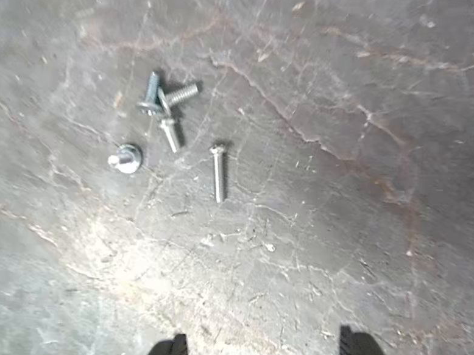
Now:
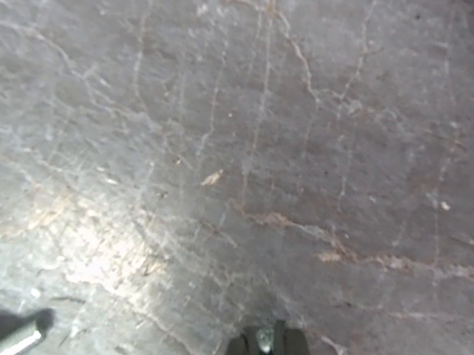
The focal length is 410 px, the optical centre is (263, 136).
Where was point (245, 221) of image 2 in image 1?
[315, 31]
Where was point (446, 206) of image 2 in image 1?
[431, 25]
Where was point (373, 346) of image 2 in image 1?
[389, 112]
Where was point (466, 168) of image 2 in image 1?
[442, 3]
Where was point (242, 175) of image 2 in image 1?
[314, 5]
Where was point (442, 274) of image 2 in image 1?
[430, 66]
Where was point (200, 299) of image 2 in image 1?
[286, 78]
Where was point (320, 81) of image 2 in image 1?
out of view
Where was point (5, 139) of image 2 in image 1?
out of view
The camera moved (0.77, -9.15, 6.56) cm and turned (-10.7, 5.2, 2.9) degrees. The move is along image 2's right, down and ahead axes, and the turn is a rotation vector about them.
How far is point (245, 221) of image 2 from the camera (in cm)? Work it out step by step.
In image 1: (315, 31)
Lens distortion: small, but non-square pixels can throw off triangulation
Estimated depth ≈ 9.6 cm
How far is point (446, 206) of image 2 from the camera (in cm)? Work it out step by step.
In image 1: (431, 25)
Lens distortion: small, but non-square pixels can throw off triangulation
Estimated depth ≈ 9.6 cm
